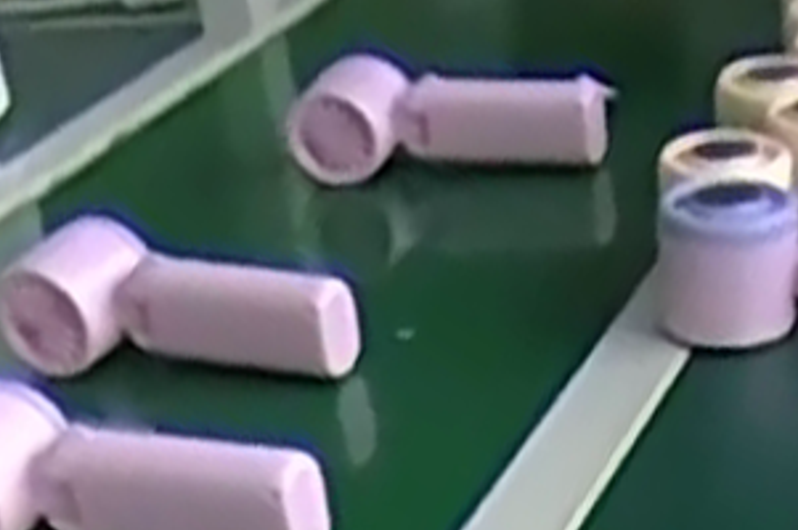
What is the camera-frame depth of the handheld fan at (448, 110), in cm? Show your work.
Edges: (288, 118), (607, 118)
True size parallel to the image plane ≈ 17.3 cm
Apparent size = 607 − 288 = 319 px
Focal length ≈ 2040 px
Depth = focal length × true size ÷ apparent size = 2040 × 17.3 ÷ 319 = 110.6 cm
